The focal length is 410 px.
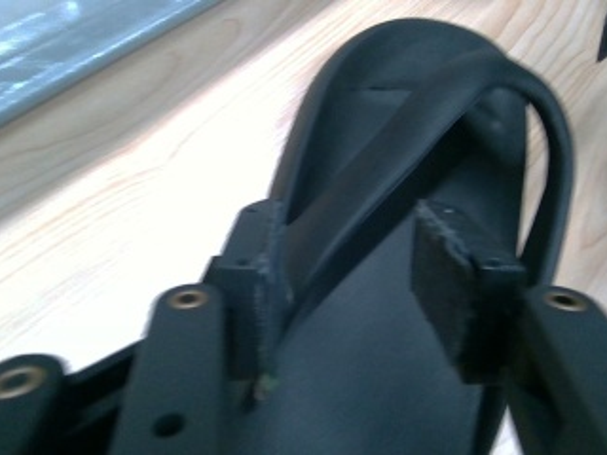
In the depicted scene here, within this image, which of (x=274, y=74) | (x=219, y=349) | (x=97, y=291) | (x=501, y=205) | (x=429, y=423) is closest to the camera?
(x=219, y=349)

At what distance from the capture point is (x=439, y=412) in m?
0.14

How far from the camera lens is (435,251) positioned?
0.284 ft

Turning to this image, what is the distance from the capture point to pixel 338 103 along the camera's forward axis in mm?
197

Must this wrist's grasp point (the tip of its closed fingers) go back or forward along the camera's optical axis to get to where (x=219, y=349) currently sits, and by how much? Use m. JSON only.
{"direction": "back", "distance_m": 0.051}

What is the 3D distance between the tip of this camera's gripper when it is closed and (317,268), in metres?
0.02

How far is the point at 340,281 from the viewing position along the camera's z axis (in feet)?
0.52

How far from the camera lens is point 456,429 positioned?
0.14 meters

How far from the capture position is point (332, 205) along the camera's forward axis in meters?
0.13

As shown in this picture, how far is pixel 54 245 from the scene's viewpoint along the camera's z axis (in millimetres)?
165

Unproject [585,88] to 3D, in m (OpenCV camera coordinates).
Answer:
(0.182, -0.090, 0.262)

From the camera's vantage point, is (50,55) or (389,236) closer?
(389,236)

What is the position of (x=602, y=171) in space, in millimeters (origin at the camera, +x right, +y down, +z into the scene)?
(173, -33, 235)

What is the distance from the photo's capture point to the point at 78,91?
7.68 inches

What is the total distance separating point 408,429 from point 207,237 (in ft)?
0.35

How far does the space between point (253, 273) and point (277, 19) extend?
20.8cm

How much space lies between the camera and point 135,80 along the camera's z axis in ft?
0.67

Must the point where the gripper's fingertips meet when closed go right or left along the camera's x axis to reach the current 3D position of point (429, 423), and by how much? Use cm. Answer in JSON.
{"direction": "right", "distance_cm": 3.2}

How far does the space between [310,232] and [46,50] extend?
16.4 centimetres

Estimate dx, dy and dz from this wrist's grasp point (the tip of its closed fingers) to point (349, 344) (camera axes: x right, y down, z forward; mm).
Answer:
(5, 39, 34)

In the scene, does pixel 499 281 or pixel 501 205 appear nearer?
pixel 499 281

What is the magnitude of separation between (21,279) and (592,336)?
0.18 m

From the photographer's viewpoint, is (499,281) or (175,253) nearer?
(499,281)

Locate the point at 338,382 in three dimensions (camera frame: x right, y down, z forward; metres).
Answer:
(0.012, 0.051, 0.136)

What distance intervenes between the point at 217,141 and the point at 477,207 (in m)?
0.12

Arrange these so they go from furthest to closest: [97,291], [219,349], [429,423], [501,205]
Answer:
1. [501,205]
2. [97,291]
3. [429,423]
4. [219,349]

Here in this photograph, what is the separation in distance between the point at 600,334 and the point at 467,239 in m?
0.03
